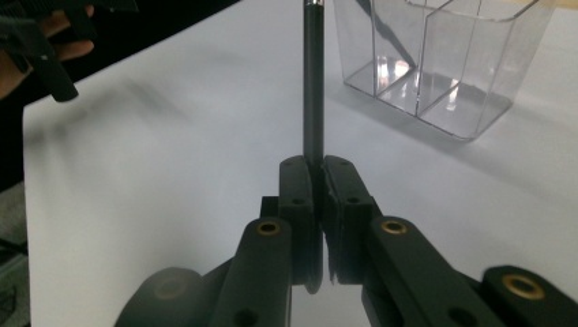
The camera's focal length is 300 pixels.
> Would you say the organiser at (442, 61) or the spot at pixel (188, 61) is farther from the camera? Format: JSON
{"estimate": "spot at pixel (188, 61)"}
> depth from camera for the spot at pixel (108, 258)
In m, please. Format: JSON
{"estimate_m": 0.209}
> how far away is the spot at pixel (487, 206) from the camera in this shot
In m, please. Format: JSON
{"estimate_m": 0.170}
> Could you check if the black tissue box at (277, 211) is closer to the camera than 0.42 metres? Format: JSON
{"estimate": null}
